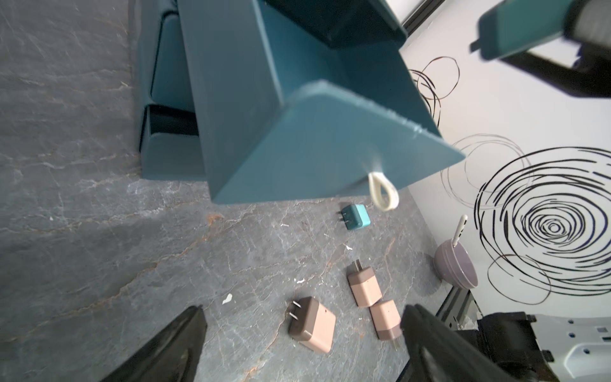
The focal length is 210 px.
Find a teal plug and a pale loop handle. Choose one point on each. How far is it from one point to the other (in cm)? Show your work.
Teal plug: pixel (355, 215), depth ≈ 38.8 cm
Pale loop handle: pixel (378, 180), depth ≈ 12.8 cm
Gap in the image plane ≈ 6.7 cm
Depth gap = 38.8 - 12.8 = 26.0 cm
Distance = √(gap in the image plane² + depth gap²) = √(6.7² + 26.0²) = 26.8 cm
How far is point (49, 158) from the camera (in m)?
0.179
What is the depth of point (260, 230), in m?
0.277
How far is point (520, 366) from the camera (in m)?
0.316
